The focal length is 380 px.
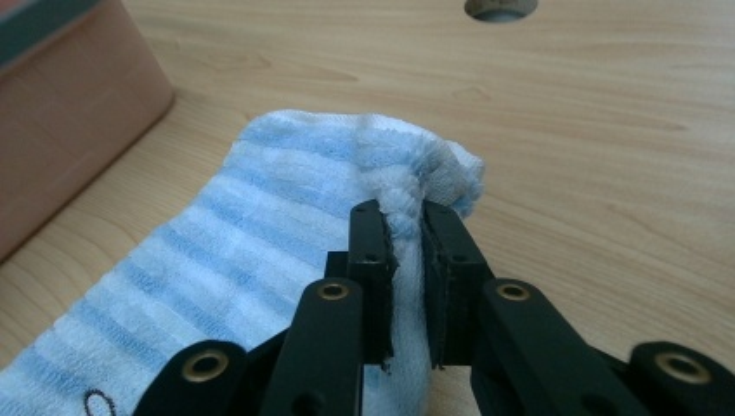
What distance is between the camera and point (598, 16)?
0.23 metres

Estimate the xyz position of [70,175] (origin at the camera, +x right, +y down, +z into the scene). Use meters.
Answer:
(-0.168, -0.019, 0.212)

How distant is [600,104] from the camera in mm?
192

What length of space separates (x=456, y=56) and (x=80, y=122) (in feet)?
0.73

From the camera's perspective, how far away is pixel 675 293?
0.14 m

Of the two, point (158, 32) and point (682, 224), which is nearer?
point (682, 224)

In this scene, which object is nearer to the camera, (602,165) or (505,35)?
(602,165)

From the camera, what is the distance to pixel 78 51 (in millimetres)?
194

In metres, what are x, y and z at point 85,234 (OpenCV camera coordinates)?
(-0.152, 0.014, 0.203)

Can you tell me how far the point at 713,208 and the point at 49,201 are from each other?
1.054ft

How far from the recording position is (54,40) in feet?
0.60

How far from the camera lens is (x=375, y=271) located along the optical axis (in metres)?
0.08

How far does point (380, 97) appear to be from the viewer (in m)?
0.23

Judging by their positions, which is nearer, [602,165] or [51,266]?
[602,165]

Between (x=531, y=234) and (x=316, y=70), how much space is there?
0.18m

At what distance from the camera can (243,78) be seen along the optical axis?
0.862ft

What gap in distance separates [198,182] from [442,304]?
0.579ft
